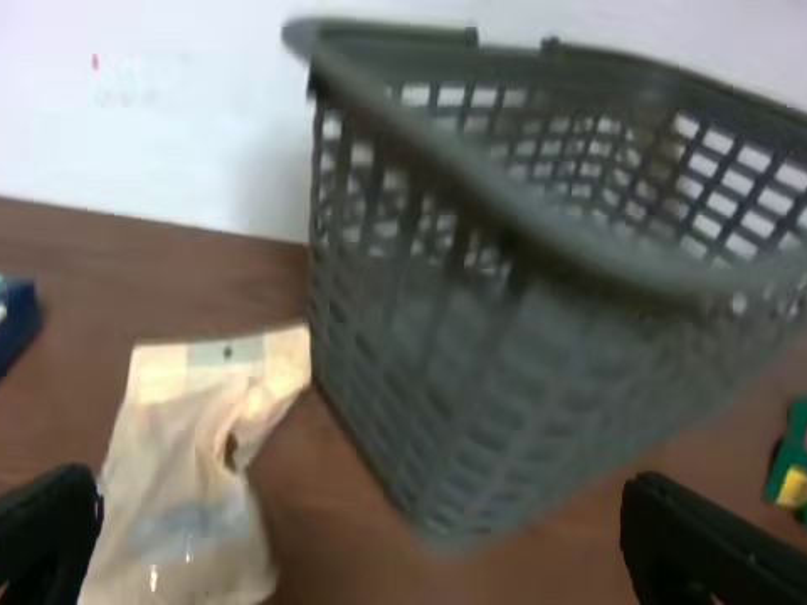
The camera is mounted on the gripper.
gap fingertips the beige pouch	24.6 cm.
